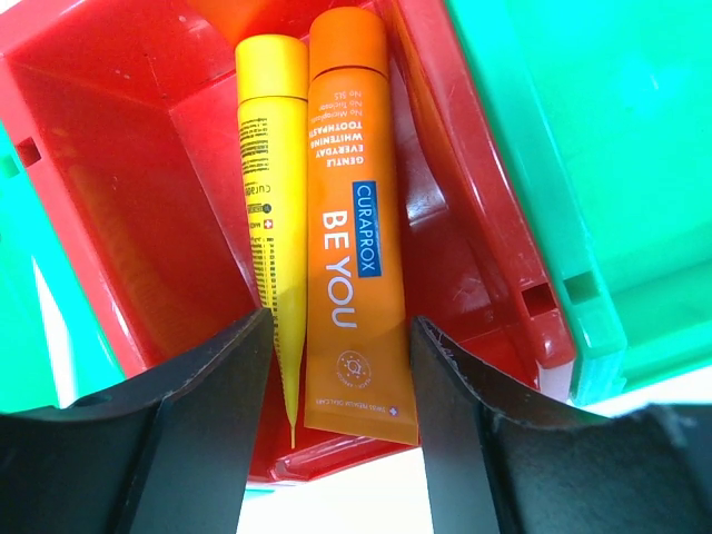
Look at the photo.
Relative to the camera, is the surface at (28, 316) nearer than the surface at (645, 81)? Reply YES or NO.
=> NO
the camera and the surface at (296, 366) more than 90mm apart? Reply YES or NO.
=> YES
What distance is the surface at (207, 419) from the camera at (millimeters)?
=> About 89mm from the camera.
i need the depth for the surface at (423, 41)
(in millimeters)
=> Close to 100mm.
Please report the distance between the lens and the surface at (130, 217). (in millimeters)
=> About 144mm from the camera.
what's the real distance the surface at (207, 419) to the surface at (28, 316)
(in millimeters)
=> Approximately 187mm.
